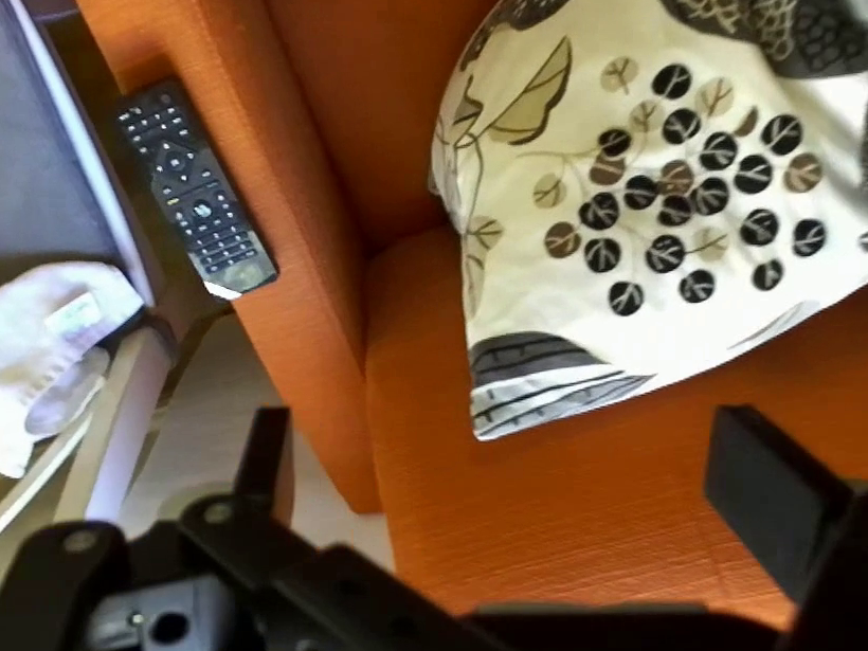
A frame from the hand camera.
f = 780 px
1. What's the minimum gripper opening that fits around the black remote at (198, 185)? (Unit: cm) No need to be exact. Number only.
5
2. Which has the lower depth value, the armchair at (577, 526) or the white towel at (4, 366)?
armchair
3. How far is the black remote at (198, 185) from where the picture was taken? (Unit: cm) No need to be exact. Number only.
54
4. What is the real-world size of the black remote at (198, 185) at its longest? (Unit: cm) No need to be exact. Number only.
16
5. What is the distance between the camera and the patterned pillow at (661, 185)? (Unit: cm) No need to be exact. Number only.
43
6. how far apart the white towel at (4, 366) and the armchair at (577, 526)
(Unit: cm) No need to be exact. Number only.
57
